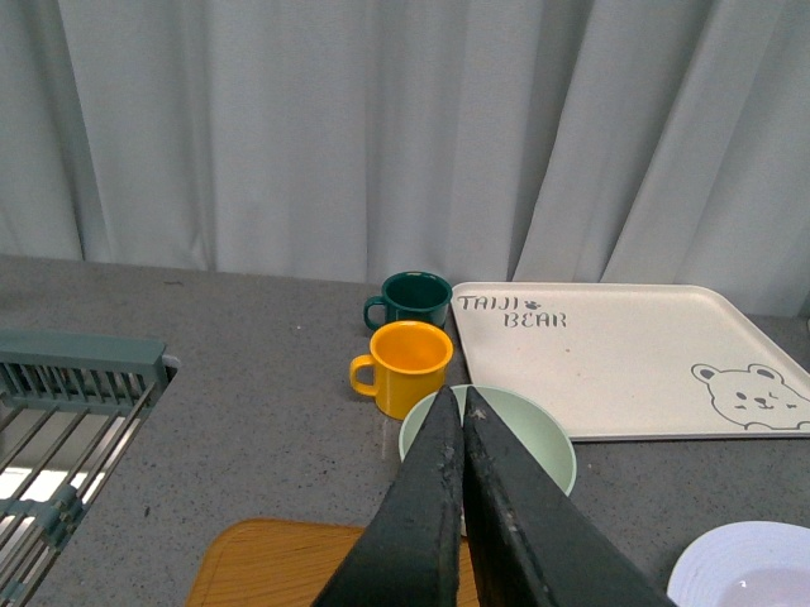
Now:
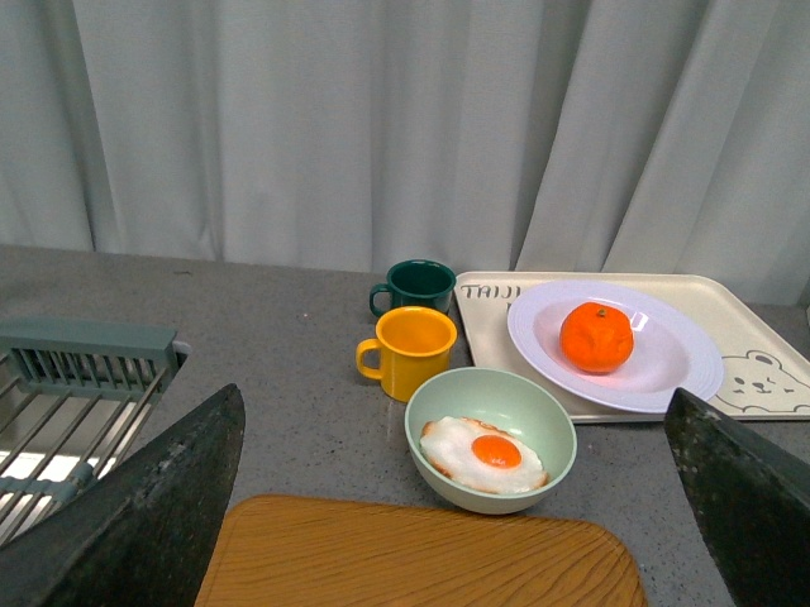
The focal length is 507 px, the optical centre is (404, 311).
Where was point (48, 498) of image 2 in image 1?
[31, 520]
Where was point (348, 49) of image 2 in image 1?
[342, 57]
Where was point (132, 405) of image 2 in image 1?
[121, 419]
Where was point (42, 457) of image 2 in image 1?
[28, 472]
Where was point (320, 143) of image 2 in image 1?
[314, 152]
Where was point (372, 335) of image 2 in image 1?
[366, 351]
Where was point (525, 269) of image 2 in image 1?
[523, 280]
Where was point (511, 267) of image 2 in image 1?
[509, 277]
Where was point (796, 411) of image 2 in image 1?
[799, 428]
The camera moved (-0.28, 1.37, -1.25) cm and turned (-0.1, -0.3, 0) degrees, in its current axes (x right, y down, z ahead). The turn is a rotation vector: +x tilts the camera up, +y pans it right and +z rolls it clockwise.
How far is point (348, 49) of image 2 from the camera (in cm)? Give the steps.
Match in image 1: (342, 57)
Lens distortion: small
With the camera's turn undone = (342, 57) rotated by (0.1, 0.3, 0) degrees = (345, 56)
Shift in y = 56 − 49 = 7 px, too small to triangulate
Estimated depth ≈ 55.3 cm
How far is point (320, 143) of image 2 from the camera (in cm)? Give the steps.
Match in image 1: (314, 152)
Lens distortion: small
With the camera's turn undone = (314, 152) rotated by (0.1, 0.3, 0) degrees = (317, 151)
Shift in y = 151 − 143 = 8 px, too small to triangulate
Estimated depth ≈ 61.3 cm
